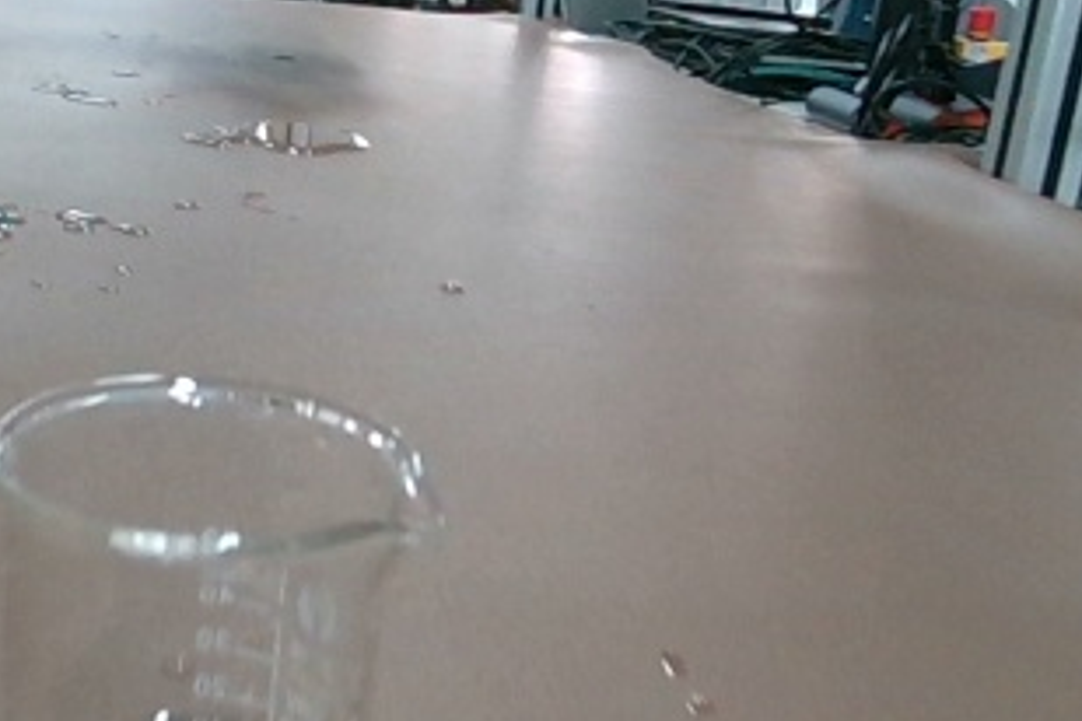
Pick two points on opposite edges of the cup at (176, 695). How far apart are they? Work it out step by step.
Physical span ≈ 5.2 cm
Edge pixels: (6, 701), (366, 689)
Span in the image = √((366 - 6)² + (701 - 689)²) = 360 px
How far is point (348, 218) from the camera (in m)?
0.563
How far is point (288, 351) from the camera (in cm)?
38.7
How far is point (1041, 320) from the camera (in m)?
0.509
